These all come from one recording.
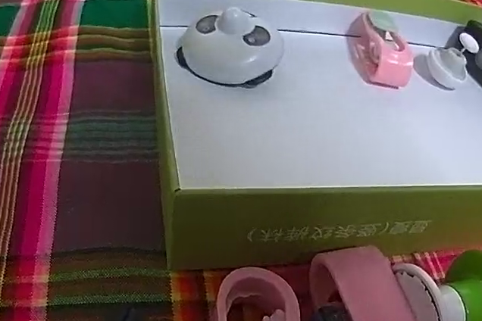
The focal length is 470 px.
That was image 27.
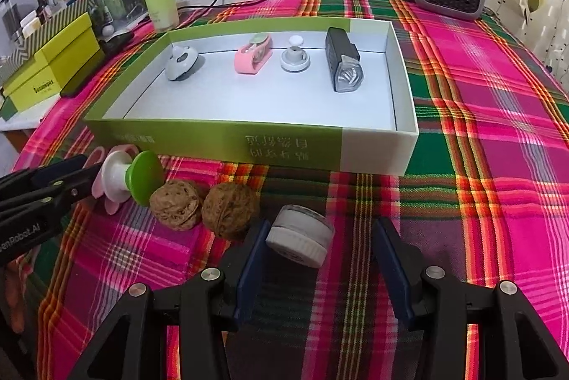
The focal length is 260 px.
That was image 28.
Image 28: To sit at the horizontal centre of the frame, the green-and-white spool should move right.
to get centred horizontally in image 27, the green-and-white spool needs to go left.
